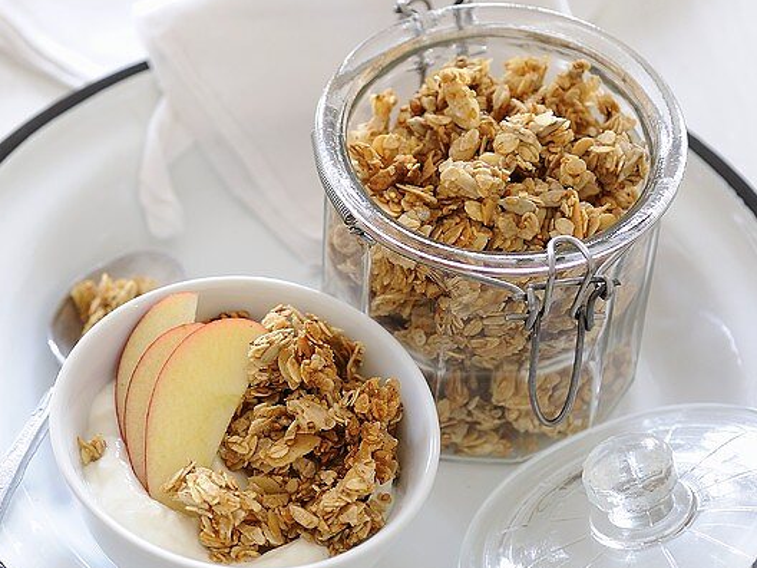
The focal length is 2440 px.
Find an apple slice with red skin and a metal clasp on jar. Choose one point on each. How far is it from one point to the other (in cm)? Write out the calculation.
Apple slice with red skin: pixel (197, 398), depth ≈ 74.2 cm
Metal clasp on jar: pixel (578, 316), depth ≈ 74.9 cm
Gap in the image plane ≈ 12.0 cm
Depth gap = 74.9 − 74.2 = 0.7 cm
Distance = √(gap in the image plane² + depth gap²) = √(12.0² + 0.7²) = 12.0 cm
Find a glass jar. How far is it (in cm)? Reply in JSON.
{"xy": [479, 297], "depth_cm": 74.4}
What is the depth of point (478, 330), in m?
0.755
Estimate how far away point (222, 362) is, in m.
0.748
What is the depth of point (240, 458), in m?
0.737
